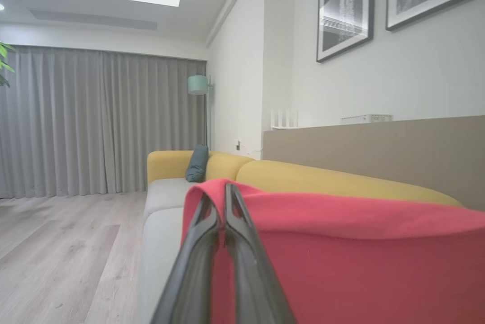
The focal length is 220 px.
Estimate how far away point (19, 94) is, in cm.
293.9
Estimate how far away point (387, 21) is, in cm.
104.9
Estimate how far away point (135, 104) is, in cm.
337.0
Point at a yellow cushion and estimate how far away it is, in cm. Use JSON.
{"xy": [276, 177], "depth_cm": 109.6}
